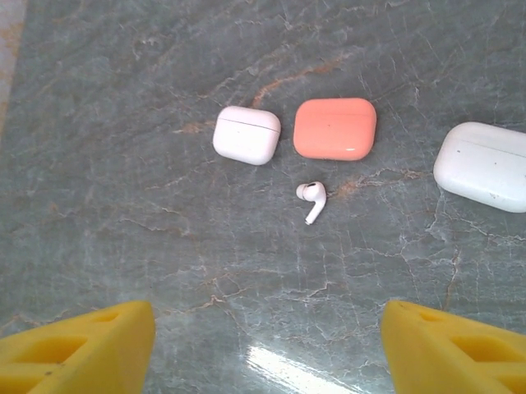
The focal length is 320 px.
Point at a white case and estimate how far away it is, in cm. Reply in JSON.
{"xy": [481, 160], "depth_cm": 18.5}
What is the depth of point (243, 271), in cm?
27.4
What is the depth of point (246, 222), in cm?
27.7
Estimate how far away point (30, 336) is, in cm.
6.9
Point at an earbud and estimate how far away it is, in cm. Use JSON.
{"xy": [309, 192], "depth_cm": 24.1}
